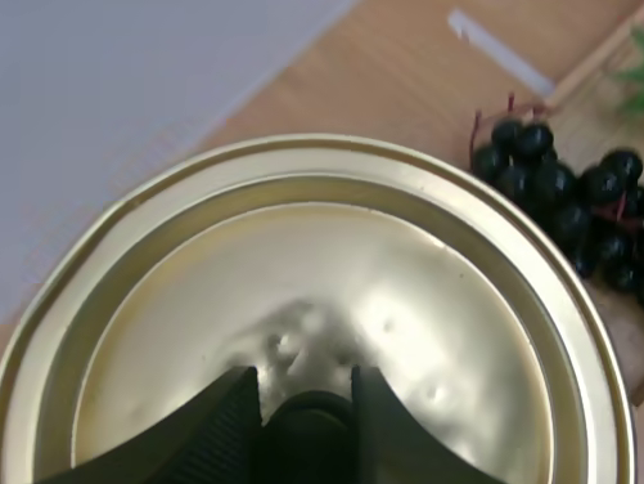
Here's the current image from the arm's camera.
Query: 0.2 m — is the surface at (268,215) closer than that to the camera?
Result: yes
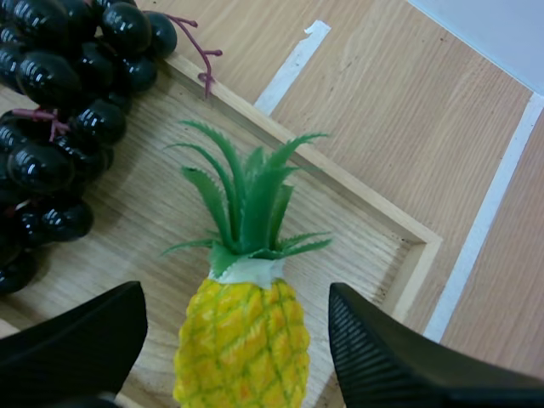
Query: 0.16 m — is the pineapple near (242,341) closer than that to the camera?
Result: yes
